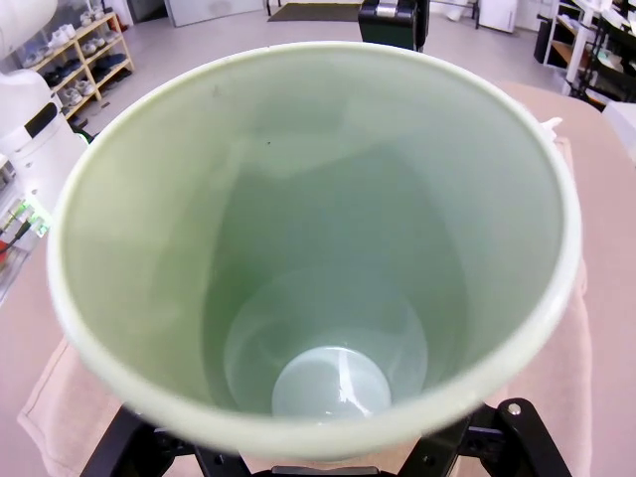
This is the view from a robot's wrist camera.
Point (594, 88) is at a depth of 1.7 m.
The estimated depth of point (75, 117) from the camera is 2.2 m.
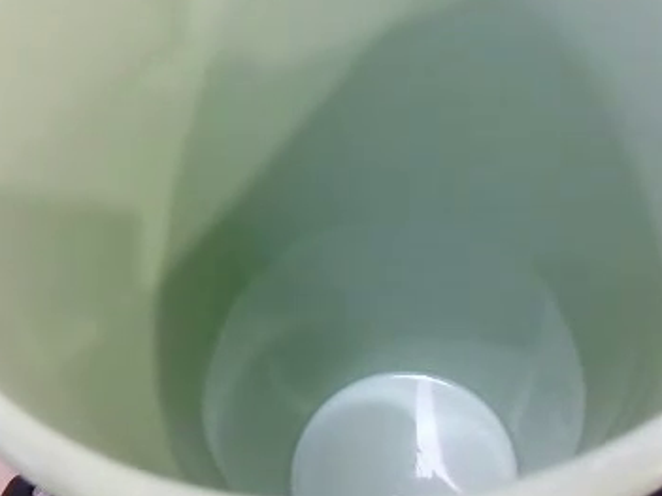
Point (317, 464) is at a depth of 0.2 m.
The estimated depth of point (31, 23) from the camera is 0.1 m.
